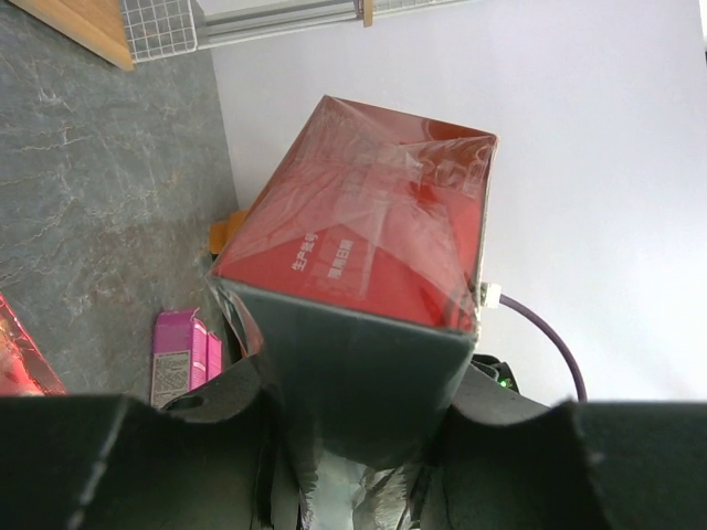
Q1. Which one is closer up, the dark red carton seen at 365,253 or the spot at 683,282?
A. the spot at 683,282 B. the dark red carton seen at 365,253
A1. B

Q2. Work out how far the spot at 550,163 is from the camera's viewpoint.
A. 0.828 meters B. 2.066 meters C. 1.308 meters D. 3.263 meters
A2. A

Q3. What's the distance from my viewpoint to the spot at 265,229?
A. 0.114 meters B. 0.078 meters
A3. B

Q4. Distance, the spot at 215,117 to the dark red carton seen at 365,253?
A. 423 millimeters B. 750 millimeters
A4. B

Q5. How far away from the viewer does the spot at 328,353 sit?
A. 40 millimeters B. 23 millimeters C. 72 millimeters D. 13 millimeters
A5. C

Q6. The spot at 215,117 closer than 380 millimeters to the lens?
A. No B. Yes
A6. A

